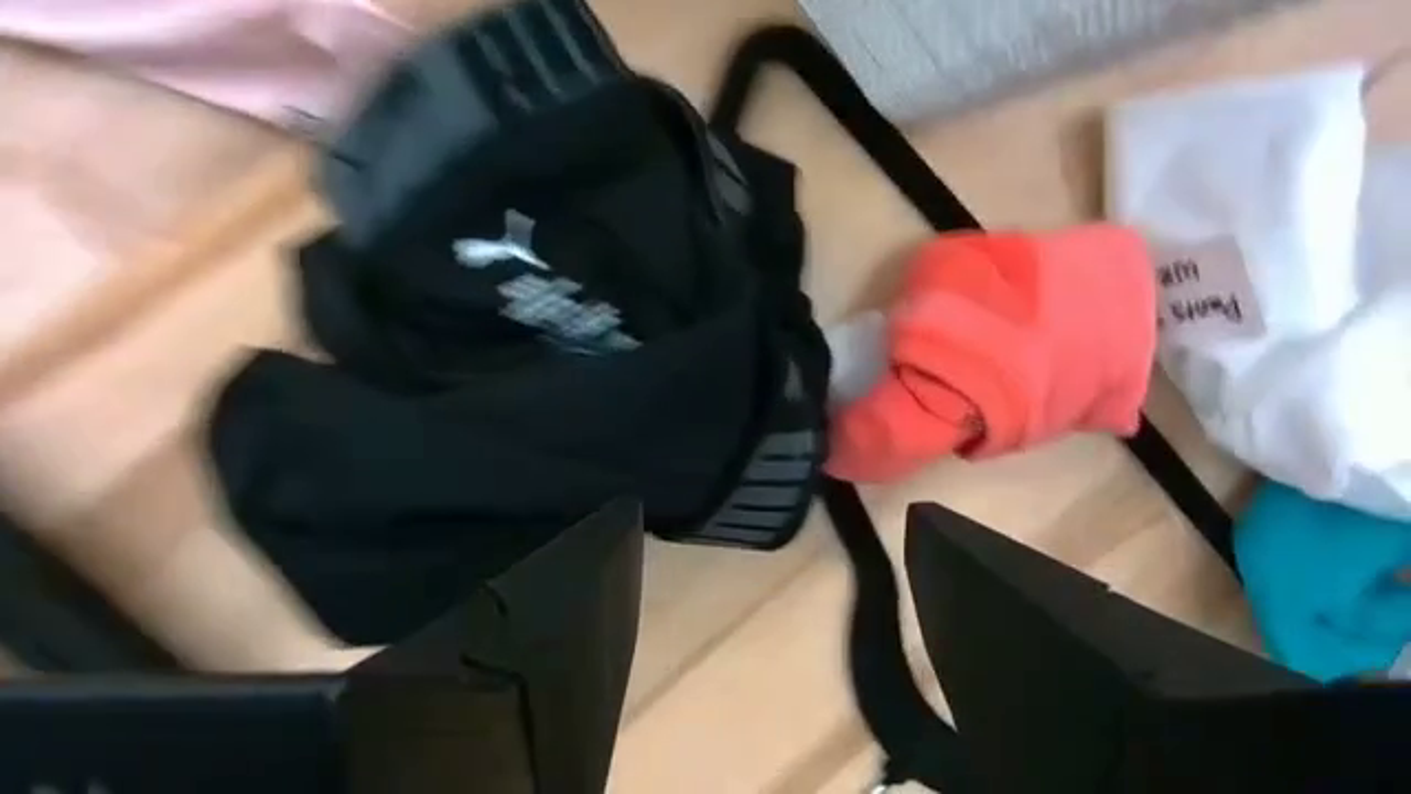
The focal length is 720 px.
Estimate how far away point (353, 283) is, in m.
0.181
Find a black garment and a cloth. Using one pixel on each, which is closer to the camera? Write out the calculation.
Black garment: pixel (413, 455), depth: about 17.0 cm
Cloth: pixel (1021, 327), depth: about 21.3 cm
Depths: 17.0 < 21.3
Answer: black garment
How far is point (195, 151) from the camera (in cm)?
20.0
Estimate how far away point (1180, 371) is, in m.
0.254
